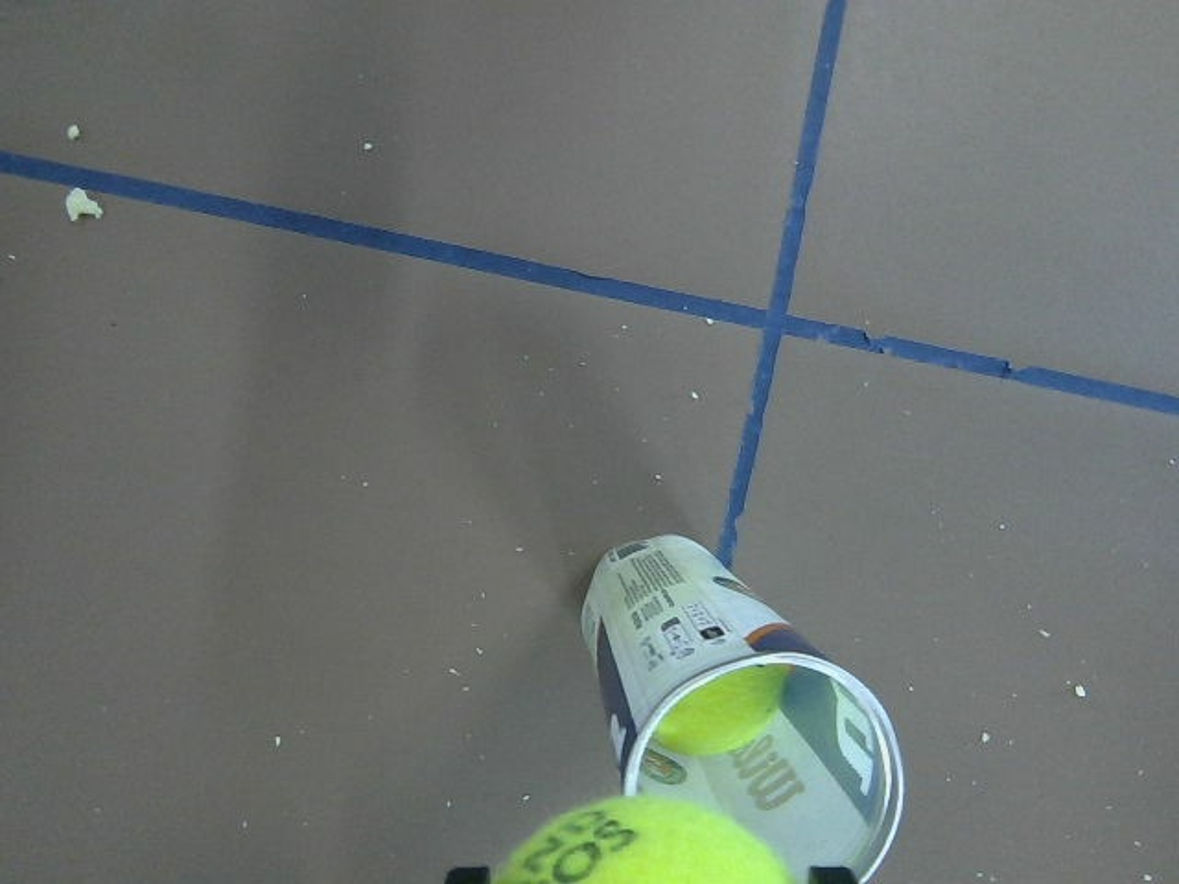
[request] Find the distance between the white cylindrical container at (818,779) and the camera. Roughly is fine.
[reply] Roughly 11 inches.
